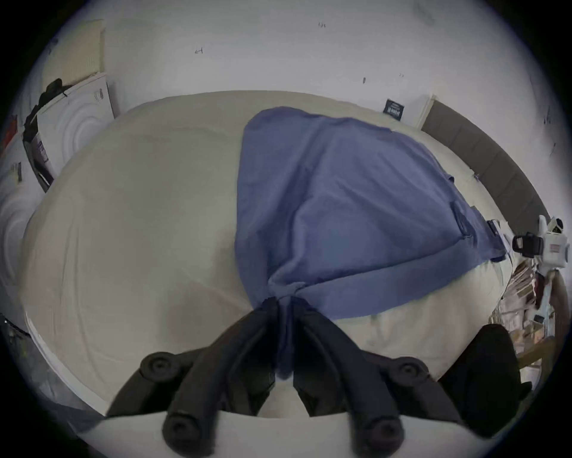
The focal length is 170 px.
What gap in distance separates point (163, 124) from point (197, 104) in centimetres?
22.3

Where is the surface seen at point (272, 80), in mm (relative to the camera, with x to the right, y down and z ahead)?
(-76, -833, 699)

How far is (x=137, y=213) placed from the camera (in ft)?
0.502

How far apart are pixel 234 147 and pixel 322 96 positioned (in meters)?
0.918

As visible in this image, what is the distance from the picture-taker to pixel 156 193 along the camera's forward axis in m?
0.172

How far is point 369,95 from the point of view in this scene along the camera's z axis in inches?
30.76

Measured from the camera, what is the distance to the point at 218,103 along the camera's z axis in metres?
0.440

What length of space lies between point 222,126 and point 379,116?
871 millimetres

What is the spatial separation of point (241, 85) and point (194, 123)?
2.229ft

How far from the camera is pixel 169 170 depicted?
197 millimetres

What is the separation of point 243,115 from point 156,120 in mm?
295

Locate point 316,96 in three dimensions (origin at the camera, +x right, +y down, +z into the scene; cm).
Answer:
(16.8, -73.8, 74.0)

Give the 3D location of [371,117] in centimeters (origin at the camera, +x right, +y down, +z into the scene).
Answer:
(40.3, -53.2, 61.6)

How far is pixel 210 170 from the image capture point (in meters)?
0.205

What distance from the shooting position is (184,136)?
0.859ft

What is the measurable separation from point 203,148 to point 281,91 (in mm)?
815

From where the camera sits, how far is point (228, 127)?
29.6 cm

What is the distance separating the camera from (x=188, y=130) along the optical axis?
0.921 feet
